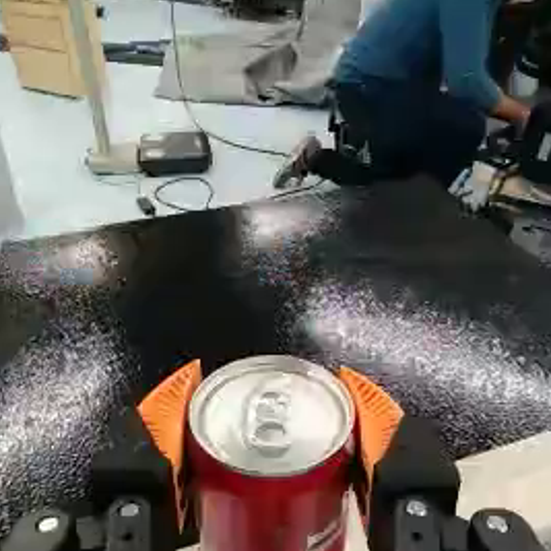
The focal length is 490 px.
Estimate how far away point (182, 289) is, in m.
0.433
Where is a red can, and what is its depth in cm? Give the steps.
Location: (269, 417)
Opposite edges: (199, 501), (343, 501)
Size in the image = 343 - 199 = 144 px
True size ≈ 4.8 cm
Distance = focal length × true size / size in the image = 490 × 4.8 / 144 = 16.3 cm
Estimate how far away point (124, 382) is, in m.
0.355
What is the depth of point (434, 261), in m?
0.453
